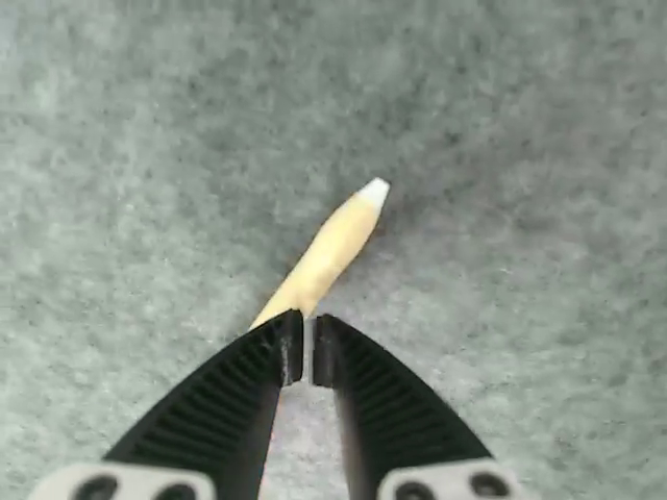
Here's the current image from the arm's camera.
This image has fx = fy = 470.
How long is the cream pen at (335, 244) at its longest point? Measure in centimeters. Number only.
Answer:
4.4
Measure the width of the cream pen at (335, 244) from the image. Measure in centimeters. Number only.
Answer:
1.2
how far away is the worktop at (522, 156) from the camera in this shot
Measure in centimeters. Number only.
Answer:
11.7
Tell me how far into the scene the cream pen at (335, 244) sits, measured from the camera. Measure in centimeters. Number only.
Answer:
12.3
